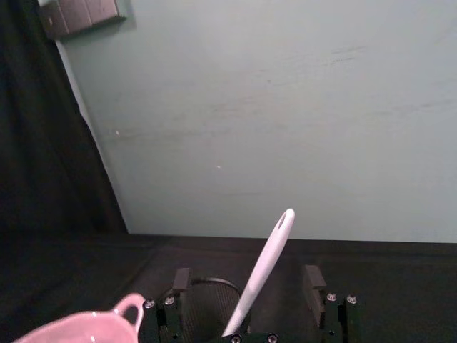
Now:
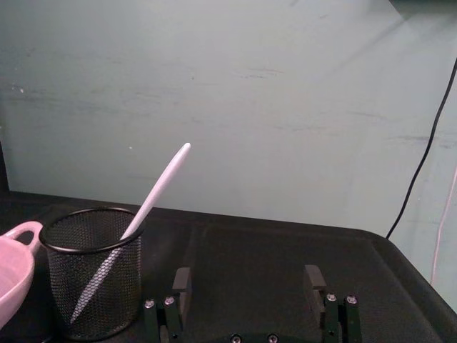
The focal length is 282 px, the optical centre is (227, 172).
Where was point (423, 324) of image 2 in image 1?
out of view
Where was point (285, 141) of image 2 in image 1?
[395, 128]
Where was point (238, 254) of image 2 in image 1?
[366, 301]
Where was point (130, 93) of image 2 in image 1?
[208, 112]
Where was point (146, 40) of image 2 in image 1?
[213, 55]
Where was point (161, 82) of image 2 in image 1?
[236, 94]
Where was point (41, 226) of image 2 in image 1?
[143, 300]
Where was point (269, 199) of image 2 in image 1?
[383, 199]
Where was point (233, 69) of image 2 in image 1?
[314, 59]
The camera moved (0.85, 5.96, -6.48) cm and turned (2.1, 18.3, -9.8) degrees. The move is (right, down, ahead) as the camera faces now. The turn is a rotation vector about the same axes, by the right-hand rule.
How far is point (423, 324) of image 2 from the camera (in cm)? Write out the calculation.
In image 1: out of view, so can't triangulate
Depth by eye ≈ 32.7 cm
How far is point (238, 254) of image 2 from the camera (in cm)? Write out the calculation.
In image 1: (366, 301)
Lens distortion: small
Corrected for the turn = (366, 301) rotated by (-2.1, -18.3, 9.8) degrees = (246, 315)
Disparity in y = 315 − 254 = 61 px
Pixels from centre = 315 − 172 = 143 px
Depth = (focal length × move down − pixels from centre × move ahead) / disparity = (282 × 5.96 − 143 × (-6.48)) / 61 = (1680.72 − (-926.64)) / 61 = 2607.36 / 61 = 42.7 cm
